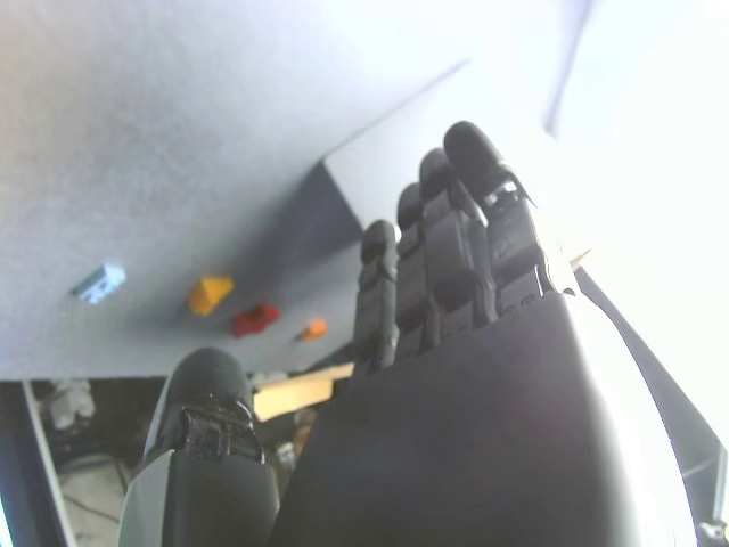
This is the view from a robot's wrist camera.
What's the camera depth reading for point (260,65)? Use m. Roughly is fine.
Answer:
0.21 metres
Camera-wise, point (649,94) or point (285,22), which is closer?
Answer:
Point (285,22)
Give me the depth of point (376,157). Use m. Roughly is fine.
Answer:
0.28 metres
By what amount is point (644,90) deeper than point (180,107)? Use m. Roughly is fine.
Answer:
0.12 metres
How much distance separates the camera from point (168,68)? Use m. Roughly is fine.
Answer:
0.18 metres
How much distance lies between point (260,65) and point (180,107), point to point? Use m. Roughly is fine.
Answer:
0.05 metres
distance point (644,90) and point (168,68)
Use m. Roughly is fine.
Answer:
0.36 metres
